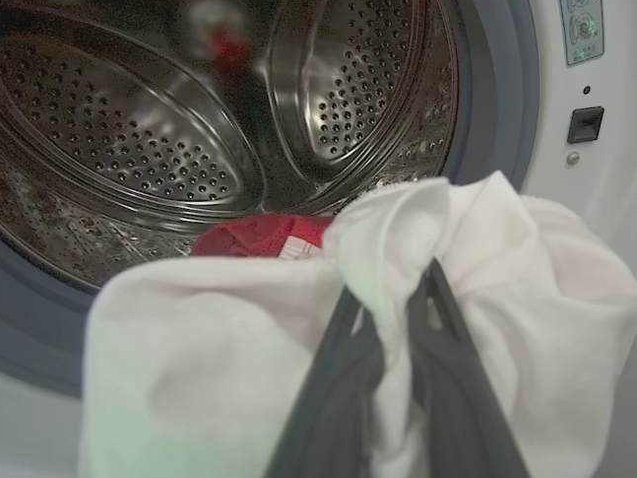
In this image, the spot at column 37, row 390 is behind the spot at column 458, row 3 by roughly 61mm.
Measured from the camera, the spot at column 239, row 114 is 570mm away.
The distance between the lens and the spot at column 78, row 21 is 492mm.
